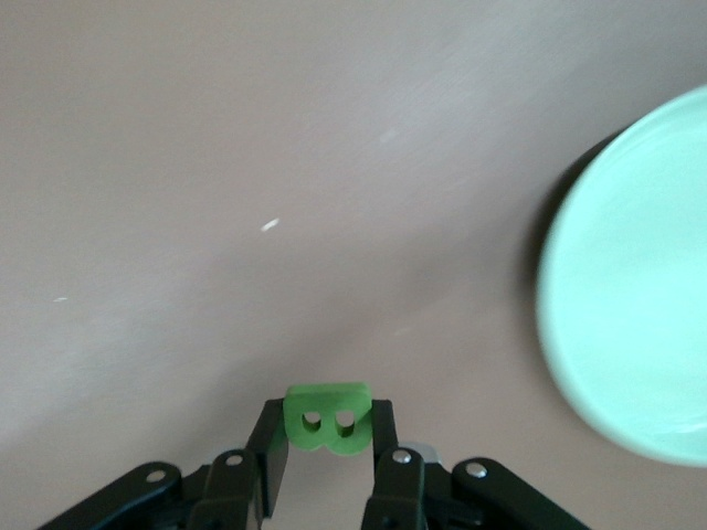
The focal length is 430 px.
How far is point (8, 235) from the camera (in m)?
0.24
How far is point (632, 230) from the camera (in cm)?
23.5
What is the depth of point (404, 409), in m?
0.26
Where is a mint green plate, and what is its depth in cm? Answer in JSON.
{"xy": [622, 276], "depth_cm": 23.9}
